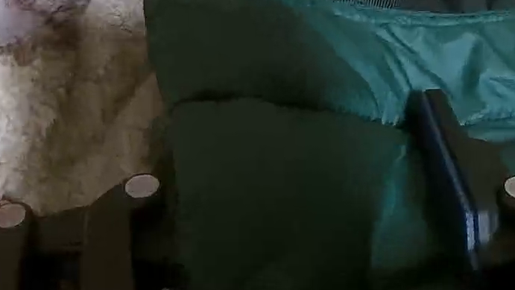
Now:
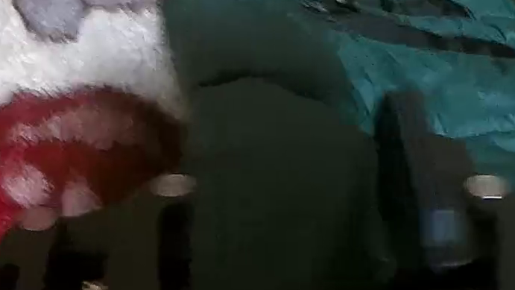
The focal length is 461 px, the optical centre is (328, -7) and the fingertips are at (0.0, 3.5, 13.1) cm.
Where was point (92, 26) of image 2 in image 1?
out of view
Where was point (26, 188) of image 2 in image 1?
out of view
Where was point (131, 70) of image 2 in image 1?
[9, 165]
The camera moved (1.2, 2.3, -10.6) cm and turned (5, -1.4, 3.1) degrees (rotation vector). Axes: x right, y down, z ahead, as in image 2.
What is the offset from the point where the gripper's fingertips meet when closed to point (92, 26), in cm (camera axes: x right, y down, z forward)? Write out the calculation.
In image 1: out of view, so can't triangulate
Depth ≈ 20.6 cm
Right of the camera ≈ -11.7 cm
Down from the camera ≈ 1.6 cm
From the fingertips = (right, down, depth) − fingertips = (-11.7, 1.6, 20.6) − (0.0, 3.5, 13.1) = (-11.7, -1.9, 7.5) cm
Between the fingers? no
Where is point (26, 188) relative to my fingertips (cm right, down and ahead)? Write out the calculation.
In image 1: out of view, so can't triangulate
Depth ≈ 15.5 cm
Right of the camera ≈ -13.1 cm
Down from the camera ≈ 8.5 cm
From the fingertips = (right, down, depth) − fingertips = (-13.1, 8.5, 15.5) − (0.0, 3.5, 13.1) = (-13.1, 5.0, 2.4) cm
Between the fingers? no
